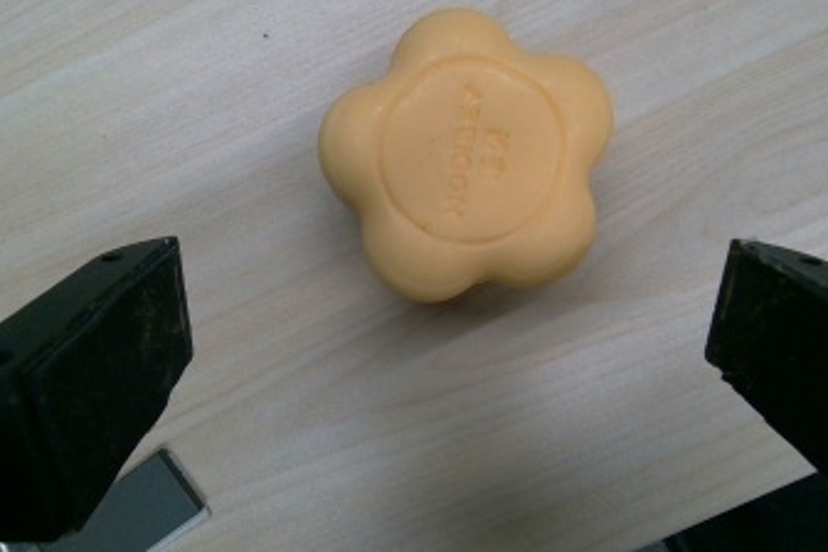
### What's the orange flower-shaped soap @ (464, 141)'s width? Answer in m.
Probably around 0.063 metres.

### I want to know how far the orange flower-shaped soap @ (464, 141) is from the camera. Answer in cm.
Maybe 11.1 centimetres.

